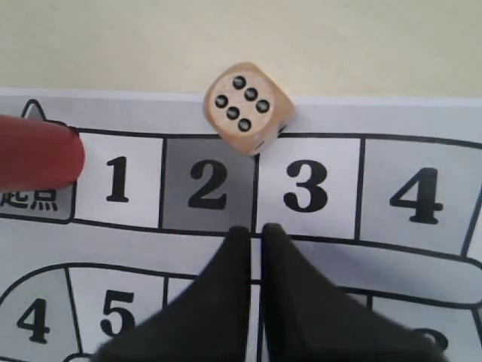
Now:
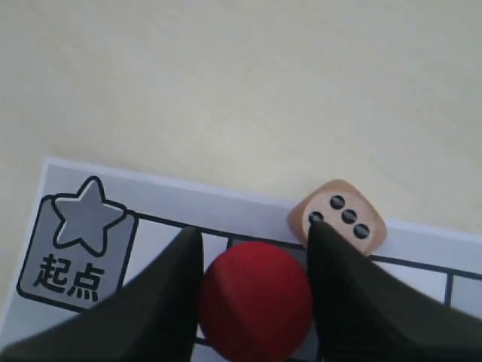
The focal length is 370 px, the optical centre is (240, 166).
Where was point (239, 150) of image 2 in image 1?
[162, 52]
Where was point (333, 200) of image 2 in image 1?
[235, 81]
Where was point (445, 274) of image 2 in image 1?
[358, 139]
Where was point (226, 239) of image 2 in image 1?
[161, 140]
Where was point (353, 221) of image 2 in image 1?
[255, 98]
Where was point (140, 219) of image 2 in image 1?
[80, 133]
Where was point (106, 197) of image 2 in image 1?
[47, 118]
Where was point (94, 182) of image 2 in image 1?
[33, 105]
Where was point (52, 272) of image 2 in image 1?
[13, 192]
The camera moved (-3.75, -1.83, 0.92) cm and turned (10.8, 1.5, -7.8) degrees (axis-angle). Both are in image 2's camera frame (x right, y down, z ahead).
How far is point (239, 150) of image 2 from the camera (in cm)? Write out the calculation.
In image 1: (162, 52)
Lens distortion: small
Corrected for the turn = (162, 52) rotated by (-10.8, -1.5, 7.8) degrees = (166, 115)
Disparity in x = 166 - 239 = -73 px
Pixels from centre = 166 - 240 = -74 px
Depth = (focal length × move right - pixels from centre × move ahead) / disparity = (370 × (-3.75) - (-74) × 0.92) / (-73) = (-1387.5 - (-68.08)) / (-73) = -1319.42 / (-73) = 18.1 cm
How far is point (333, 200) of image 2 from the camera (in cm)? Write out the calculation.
In image 1: (235, 81)
Lens distortion: small
Corrected for the turn = (235, 81) rotated by (-10.8, -1.5, 7.8) degrees = (232, 151)
Disparity in x = 232 - 333 = -101 px
Pixels from centre = 232 - 240 = -8 px
Depth = (focal length × move right - pixels from centre × move ahead) / disparity = (370 × (-3.75) - (-8) × 0.92) / (-101) = (-1387.5 - (-7.36)) / (-101) = -1380.14 / (-101) = 13.7 cm
